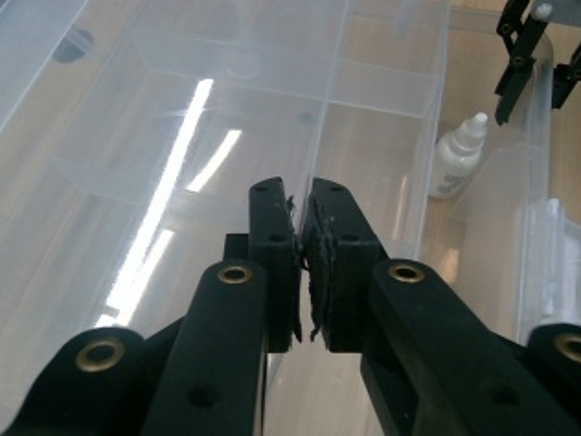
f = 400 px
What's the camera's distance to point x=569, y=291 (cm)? 22.7 centimetres
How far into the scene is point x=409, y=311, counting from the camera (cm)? 6.6 centimetres
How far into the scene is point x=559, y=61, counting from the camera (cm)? 37.7 centimetres
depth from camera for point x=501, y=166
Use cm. 27.3 centimetres
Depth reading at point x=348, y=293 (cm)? 8.4 centimetres
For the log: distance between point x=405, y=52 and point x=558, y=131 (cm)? 15.1 centimetres
